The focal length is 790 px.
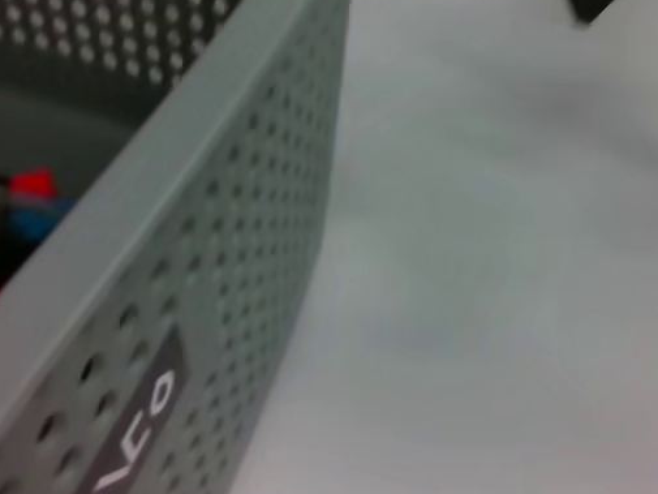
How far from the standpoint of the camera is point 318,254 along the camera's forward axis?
11.41 inches

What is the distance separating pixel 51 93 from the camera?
34.7cm

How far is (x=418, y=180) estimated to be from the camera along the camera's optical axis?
0.34 meters

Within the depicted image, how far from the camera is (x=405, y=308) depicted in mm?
295

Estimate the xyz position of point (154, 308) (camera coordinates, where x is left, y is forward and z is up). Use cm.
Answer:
(2.9, 13.4, -1.0)

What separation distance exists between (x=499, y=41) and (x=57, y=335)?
36.2cm

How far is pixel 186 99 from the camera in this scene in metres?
0.12

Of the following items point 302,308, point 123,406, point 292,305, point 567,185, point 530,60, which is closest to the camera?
point 123,406

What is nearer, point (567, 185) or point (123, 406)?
point (123, 406)

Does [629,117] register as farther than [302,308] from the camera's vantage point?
Yes

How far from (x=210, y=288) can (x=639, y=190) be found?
24.4 centimetres

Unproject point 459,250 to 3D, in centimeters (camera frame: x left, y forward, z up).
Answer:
(-5.2, 31.5, -0.2)

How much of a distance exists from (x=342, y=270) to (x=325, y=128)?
0.09 meters

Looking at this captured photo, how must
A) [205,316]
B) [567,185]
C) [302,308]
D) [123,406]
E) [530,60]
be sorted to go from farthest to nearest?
1. [530,60]
2. [567,185]
3. [302,308]
4. [205,316]
5. [123,406]

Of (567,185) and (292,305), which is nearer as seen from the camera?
(292,305)

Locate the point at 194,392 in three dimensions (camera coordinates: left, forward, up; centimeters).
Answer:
(2.8, 16.8, -3.1)

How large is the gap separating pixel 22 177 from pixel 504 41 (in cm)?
24.7

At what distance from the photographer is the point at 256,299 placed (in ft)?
0.65

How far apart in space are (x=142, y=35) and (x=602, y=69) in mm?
228

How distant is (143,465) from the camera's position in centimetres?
15.0

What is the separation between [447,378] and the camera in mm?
276

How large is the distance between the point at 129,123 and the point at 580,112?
20.8cm

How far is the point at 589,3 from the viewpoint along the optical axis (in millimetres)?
307
